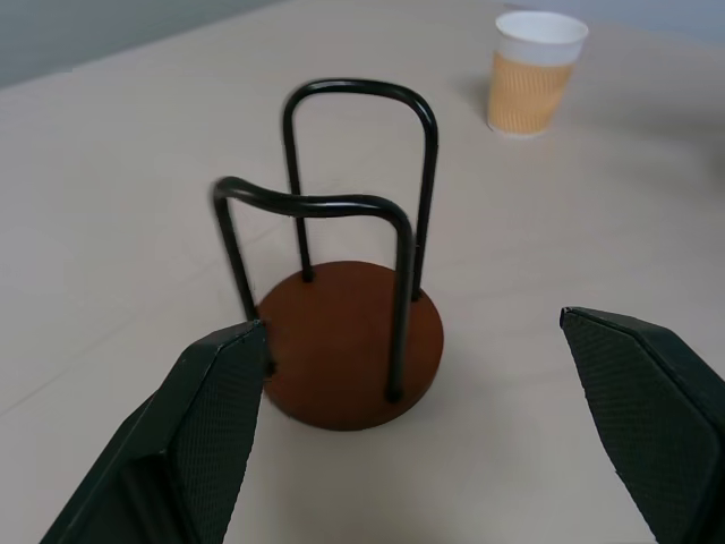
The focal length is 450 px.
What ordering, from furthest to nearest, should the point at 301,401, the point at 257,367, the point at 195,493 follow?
the point at 301,401, the point at 257,367, the point at 195,493

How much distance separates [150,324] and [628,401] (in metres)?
0.241

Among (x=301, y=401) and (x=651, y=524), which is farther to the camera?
(x=301, y=401)

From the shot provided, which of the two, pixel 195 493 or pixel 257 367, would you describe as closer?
pixel 195 493

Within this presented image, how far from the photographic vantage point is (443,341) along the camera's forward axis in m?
0.225

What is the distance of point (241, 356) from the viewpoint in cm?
8.7

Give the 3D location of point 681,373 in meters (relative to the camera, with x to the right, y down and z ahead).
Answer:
(0.048, 0.015, 0.067)

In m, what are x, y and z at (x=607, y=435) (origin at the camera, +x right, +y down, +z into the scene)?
(0.047, 0.031, 0.085)

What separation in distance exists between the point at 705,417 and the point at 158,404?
0.078m

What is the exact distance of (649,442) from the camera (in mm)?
72

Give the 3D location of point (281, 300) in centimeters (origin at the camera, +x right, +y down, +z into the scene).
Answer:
(-4.5, 1.5, 24.6)

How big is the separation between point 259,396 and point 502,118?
0.363 meters

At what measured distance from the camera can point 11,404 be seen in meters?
0.222

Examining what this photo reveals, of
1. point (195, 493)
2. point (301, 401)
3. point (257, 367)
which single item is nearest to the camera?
point (195, 493)

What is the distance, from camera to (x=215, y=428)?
0.072 metres

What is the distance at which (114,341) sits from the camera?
246 millimetres

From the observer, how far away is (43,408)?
220 mm

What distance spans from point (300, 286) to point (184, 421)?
0.189 m

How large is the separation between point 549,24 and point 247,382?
15.67 inches

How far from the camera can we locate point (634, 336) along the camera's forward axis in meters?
0.078

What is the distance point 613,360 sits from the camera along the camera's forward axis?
0.083 metres

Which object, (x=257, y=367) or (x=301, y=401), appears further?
(x=301, y=401)

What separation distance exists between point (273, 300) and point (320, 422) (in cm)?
7.8
